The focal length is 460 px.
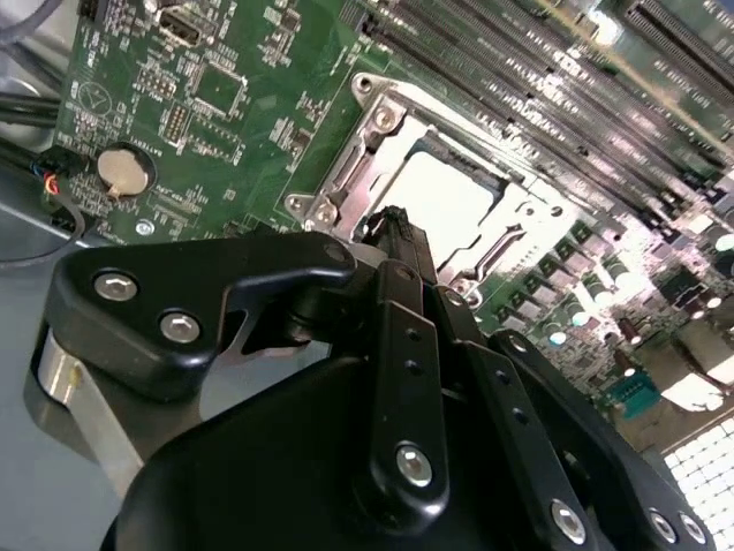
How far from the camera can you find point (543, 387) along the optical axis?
108 mm

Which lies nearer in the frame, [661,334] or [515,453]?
[515,453]

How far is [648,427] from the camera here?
235 millimetres

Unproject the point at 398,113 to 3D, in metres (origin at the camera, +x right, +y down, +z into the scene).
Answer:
(0.011, -0.059, 0.167)

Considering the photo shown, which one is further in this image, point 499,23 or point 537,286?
point 537,286

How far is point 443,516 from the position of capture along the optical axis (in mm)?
67

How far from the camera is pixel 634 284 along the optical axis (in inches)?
8.34

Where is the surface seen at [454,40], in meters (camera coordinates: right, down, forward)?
(0.030, -0.080, 0.154)

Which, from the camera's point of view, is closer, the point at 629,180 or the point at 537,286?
the point at 629,180

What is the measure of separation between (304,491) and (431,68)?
145 millimetres

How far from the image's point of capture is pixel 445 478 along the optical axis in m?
0.066

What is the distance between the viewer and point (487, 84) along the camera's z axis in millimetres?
162

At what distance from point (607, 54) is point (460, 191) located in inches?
2.69

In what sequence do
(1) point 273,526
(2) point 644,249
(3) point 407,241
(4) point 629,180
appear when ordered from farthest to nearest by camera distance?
(2) point 644,249, (4) point 629,180, (3) point 407,241, (1) point 273,526

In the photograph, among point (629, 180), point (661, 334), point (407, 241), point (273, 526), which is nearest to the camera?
point (273, 526)

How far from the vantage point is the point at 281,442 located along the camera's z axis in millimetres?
68

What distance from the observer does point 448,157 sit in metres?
0.176

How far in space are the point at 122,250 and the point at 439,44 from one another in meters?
0.125

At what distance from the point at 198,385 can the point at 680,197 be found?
188 mm

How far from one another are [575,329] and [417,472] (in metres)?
0.190

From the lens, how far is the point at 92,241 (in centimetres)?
20.4

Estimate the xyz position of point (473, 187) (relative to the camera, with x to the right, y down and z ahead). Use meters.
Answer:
(0.042, -0.035, 0.179)
